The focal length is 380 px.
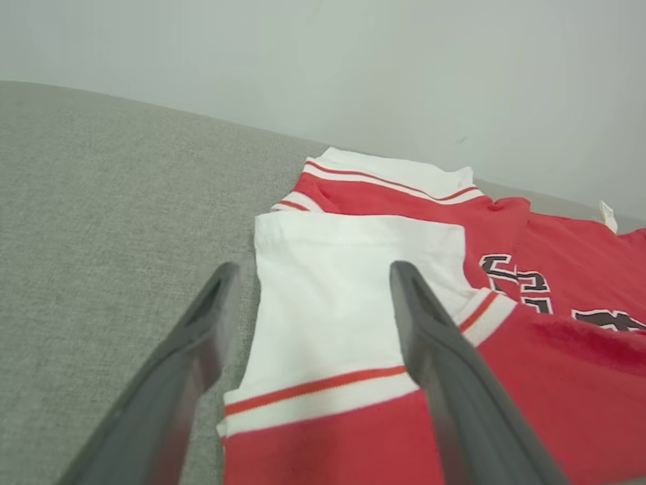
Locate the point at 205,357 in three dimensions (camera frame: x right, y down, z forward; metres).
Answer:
(-0.025, 0.025, 0.078)

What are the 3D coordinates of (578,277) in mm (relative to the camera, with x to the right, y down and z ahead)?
(190, 26, 282)

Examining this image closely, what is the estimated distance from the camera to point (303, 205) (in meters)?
0.237

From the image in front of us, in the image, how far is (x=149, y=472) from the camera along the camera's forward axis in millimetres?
55

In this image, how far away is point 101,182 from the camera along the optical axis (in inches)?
9.01

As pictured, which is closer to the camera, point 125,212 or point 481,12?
point 125,212

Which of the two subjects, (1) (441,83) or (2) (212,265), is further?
(1) (441,83)

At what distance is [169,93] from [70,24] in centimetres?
13.4

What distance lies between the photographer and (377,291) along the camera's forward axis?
0.197 m

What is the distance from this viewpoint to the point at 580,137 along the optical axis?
616mm

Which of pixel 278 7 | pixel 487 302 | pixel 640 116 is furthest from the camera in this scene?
pixel 640 116

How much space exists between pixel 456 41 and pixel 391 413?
52.4cm

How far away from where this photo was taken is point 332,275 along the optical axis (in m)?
0.200

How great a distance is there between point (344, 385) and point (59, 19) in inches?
21.61

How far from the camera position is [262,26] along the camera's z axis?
0.482 meters

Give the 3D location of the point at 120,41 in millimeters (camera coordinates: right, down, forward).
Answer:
(-253, -251, 468)

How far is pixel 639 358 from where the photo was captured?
0.668ft

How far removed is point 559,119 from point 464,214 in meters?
0.432

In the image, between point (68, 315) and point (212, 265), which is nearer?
point (68, 315)

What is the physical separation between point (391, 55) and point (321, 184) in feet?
1.116

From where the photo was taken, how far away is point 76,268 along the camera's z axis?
0.565 feet

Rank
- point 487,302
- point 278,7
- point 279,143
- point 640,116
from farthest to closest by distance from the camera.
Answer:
1. point 640,116
2. point 278,7
3. point 279,143
4. point 487,302

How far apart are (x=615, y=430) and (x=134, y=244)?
25.4 cm
